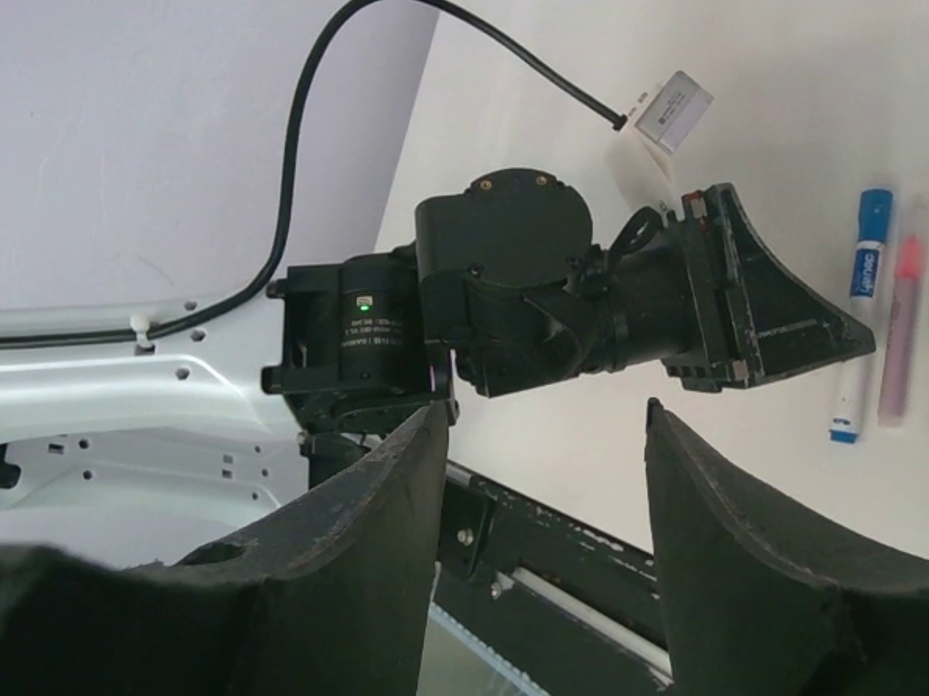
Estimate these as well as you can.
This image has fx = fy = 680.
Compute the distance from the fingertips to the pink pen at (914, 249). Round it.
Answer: Approximately 0.30 m.
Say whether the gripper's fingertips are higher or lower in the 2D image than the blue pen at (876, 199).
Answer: Lower.
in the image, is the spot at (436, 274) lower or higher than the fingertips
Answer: Higher.
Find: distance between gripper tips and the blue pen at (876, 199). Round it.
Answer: Approximately 0.31 m.
